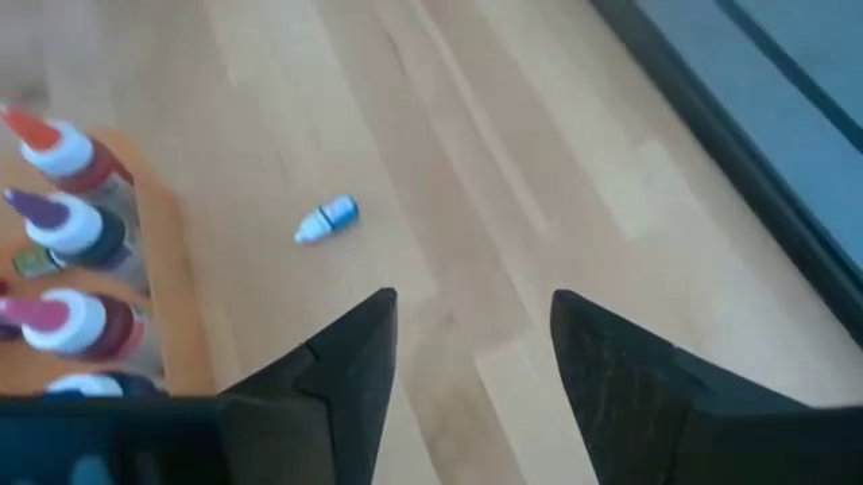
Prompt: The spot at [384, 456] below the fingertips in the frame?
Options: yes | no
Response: yes

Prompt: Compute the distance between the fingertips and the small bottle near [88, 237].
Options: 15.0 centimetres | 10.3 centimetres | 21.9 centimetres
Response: 21.9 centimetres

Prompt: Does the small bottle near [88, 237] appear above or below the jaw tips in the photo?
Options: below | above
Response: above

